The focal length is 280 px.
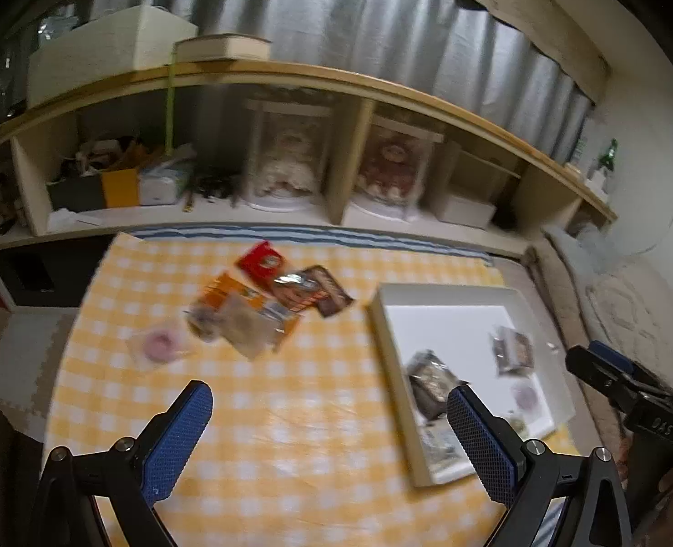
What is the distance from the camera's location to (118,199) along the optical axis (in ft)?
1.612

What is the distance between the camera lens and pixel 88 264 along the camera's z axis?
504 mm

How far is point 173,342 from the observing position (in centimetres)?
32.3

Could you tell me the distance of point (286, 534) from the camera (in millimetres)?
205

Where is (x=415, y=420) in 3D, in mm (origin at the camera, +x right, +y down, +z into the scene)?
(92, 165, 298)

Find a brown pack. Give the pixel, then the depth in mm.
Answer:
[331,291], 447 mm

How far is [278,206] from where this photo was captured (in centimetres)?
58.6

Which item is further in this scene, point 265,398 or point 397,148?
point 397,148

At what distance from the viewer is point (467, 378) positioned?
1.322ft

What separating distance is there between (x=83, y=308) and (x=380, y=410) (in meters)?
0.434

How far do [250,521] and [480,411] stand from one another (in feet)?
0.879

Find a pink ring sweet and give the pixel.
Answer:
(160, 346)

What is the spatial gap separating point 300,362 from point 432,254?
0.356m

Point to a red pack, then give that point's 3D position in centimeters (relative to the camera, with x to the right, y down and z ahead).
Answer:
(262, 266), at (-11.1, -1.1, 44.0)

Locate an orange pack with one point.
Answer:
(233, 296)

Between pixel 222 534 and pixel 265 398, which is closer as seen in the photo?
pixel 222 534

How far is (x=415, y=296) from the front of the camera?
475 millimetres

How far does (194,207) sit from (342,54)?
52.8 cm

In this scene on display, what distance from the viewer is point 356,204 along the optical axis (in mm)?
667

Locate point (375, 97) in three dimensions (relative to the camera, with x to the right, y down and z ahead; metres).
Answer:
(0.065, -0.293, 0.422)

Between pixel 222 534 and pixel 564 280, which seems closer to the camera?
pixel 222 534
